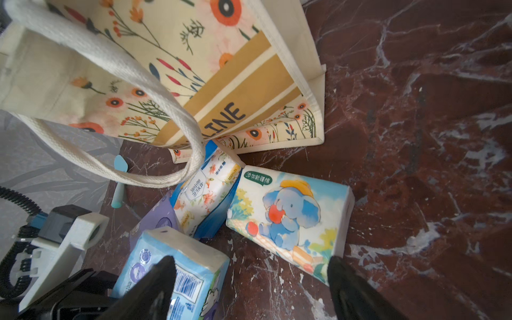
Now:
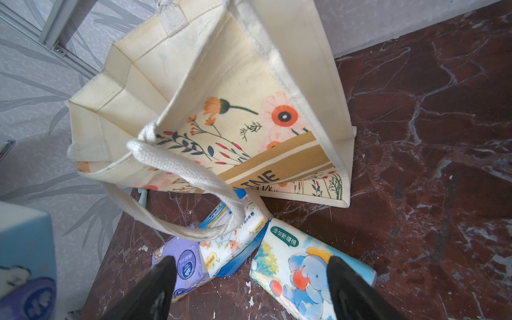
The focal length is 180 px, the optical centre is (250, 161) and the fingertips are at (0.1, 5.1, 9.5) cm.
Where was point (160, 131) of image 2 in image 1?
[59, 4]
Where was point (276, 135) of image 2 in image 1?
[224, 42]
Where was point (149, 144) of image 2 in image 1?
[33, 4]
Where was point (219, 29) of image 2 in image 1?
out of view
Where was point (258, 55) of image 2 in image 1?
out of view
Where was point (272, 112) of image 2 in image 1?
[210, 1]
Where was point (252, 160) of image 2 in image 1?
[208, 87]
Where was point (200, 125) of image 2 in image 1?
[125, 19]
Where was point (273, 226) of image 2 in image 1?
[247, 171]
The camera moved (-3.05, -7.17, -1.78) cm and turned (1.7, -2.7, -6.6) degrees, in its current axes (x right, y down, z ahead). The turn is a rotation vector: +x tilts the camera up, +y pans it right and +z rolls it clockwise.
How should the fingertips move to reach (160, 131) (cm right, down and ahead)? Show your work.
In image 1: (59, 4)
Lens distortion: small
Corrected for the turn = (59, 4) rotated by (-1.7, 2.7, 6.6) degrees = (98, 1)
Disparity in y = 1 − 131 = -130 px
Pixels from centre = 1 − 161 = -160 px
Depth = (focal length × move down − pixels from centre × move ahead) / disparity = (180 × (-7.17) − (-160) × (-1.78)) / (-130) = (-1290.6 − 284.8) / (-130) = -1575.4 / (-130) = 12.1 cm
Right of the camera ≈ -6.0 cm
Down from the camera ≈ -1.8 cm
From the fingertips = (right, down, depth) − fingertips = (-6.0, -1.8, 12.1) − (0.1, 5.1, 9.5) = (-6.1, -6.9, 2.6) cm
Between the fingers? no
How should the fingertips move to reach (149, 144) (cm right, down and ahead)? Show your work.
In image 1: (33, 4)
Lens distortion: small
Corrected for the turn = (33, 4) rotated by (-1.7, 2.7, 6.6) degrees = (75, -1)
Disparity in y = -1 − 144 = -145 px
Pixels from centre = -1 − 161 = -162 px
Depth = (focal length × move down − pixels from centre × move ahead) / disparity = (180 × (-7.17) − (-162) × (-1.78)) / (-145) = (-1290.6 − 288.36) / (-145) = -1578.96 / (-145) = 10.9 cm
Right of the camera = (x − centre x) × depth / focal length = (149 − 250) × 10.9 / 180 = -6.1 cm
Down from the camera = (y − centre y) × depth / focal length = (144 − 161) × 10.9 / 180 = -1.0 cm
From the fingertips = (right, down, depth) − fingertips = (-6.1, -1.0, 10.9) − (0.1, 5.1, 9.5) = (-6.2, -6.1, 1.4) cm
Between the fingers? no
